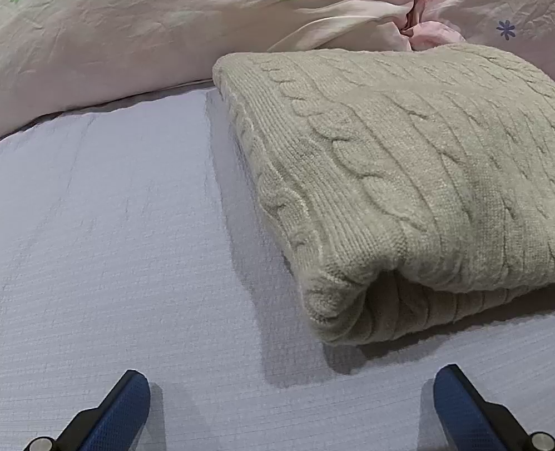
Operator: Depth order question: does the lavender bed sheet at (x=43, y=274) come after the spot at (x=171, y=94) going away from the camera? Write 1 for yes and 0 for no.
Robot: 0
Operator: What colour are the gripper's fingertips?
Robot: Black or dark grey
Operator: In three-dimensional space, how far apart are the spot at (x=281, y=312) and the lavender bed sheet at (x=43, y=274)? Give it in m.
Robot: 0.116 m
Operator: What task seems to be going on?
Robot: The gripper seems to be folding or handling a knitted item.
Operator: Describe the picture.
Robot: A folded beige cable-knit item lies on a pale bluish-lavender sheet, with patterned fabric behind it and two dark gripper fingertips at the bottom edge.
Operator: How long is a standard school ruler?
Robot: A standard school ruler is about 30 centimetres long.
